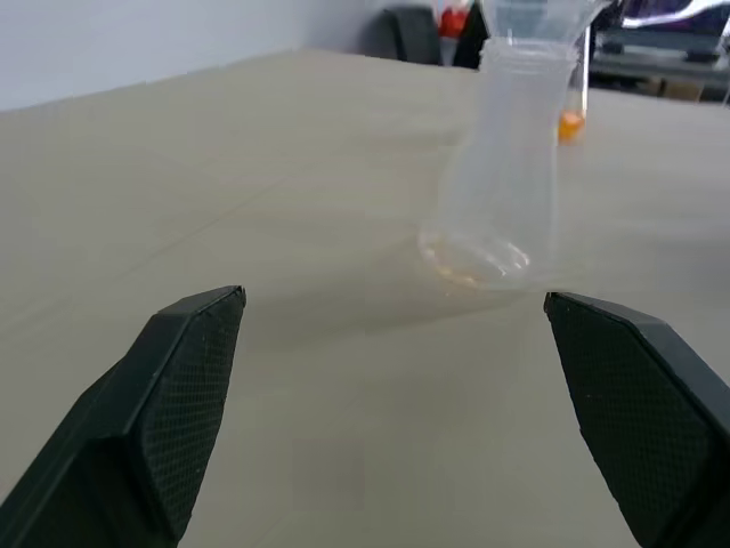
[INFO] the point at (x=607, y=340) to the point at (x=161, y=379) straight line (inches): 3
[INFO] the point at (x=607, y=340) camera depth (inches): 3
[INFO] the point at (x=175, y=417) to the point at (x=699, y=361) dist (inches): 3
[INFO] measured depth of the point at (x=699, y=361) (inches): 3
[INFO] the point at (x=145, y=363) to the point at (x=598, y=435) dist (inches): 3
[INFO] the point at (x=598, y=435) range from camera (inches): 3
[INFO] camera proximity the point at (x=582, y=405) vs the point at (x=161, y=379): point at (x=161, y=379)
